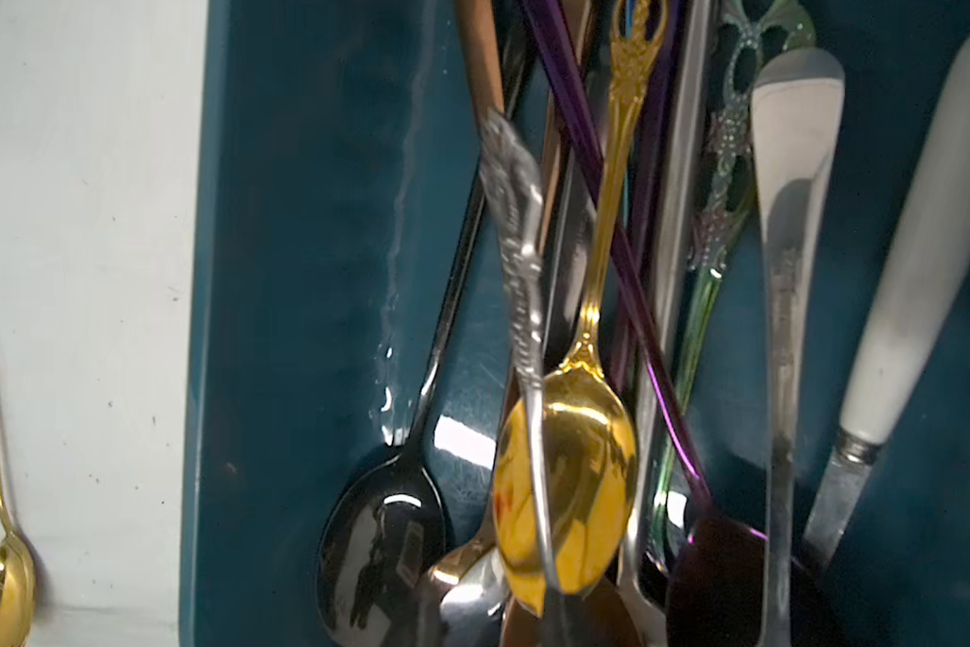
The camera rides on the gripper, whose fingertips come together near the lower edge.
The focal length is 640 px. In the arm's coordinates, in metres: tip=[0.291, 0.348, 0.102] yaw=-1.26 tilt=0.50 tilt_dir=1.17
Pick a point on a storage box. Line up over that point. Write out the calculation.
Storage box: at (283, 174)
Where the gripper would land: (575, 490)
Gap right in the picture ≈ -0.066 m
Gap up in the picture ≈ 0.063 m
Picture right, in the arm's axes = (cos(yaw), sin(yaw)) = (cos(-1.26), sin(-1.26)) = (0.306, -0.952)
Picture up, in the arm's axes = (-sin(yaw), cos(yaw)) = (0.952, 0.306)
Move = gap right × picture right + gap up × picture up = -0.066 × (0.306, -0.952) + 0.063 × (0.952, 0.306) = (0.040, 0.082) m
New position = tip + move = (0.291, 0.348) + (0.040, 0.082) = (0.331, 0.430) m
Distance to move = √(0.040² + 0.082²) = 0.091 m
Lined up before moving (within 0.02 m)? 0.091 ≥ 0.02, so no
